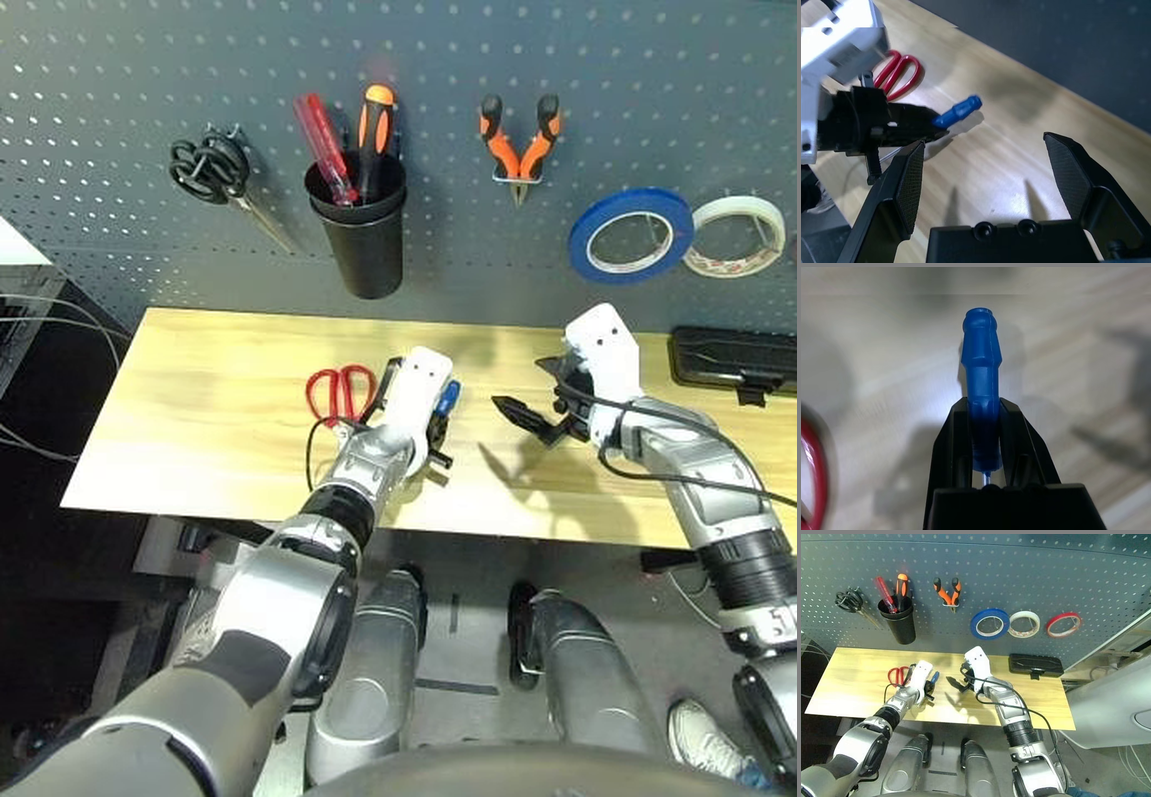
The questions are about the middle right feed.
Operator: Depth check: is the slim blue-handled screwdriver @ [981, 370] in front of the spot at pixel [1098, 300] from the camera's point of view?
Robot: Yes.
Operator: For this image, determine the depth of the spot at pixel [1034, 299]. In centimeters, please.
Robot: 15.7
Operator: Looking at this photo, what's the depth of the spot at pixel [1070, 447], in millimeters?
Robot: 145
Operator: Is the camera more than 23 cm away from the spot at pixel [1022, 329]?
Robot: No.
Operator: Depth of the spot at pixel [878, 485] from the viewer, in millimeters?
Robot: 130
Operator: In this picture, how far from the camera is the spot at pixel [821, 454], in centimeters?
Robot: 12.8
